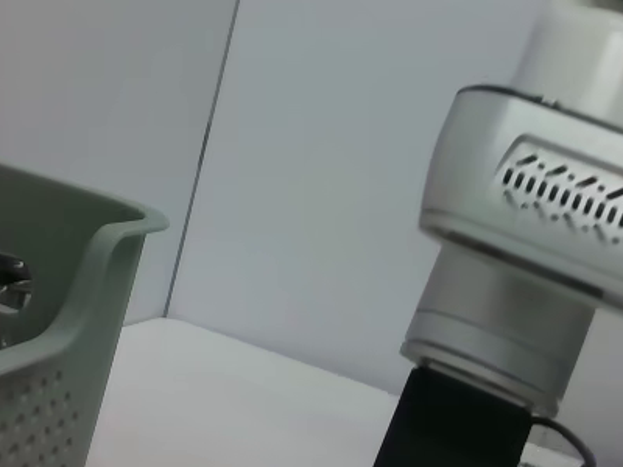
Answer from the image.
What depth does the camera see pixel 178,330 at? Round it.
0.95 m.

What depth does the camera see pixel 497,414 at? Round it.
0.37 m.

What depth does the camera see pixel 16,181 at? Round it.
0.41 m.

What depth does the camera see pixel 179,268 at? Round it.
0.97 m.

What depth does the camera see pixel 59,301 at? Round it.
0.40 m.

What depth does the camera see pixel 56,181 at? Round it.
0.40 m.

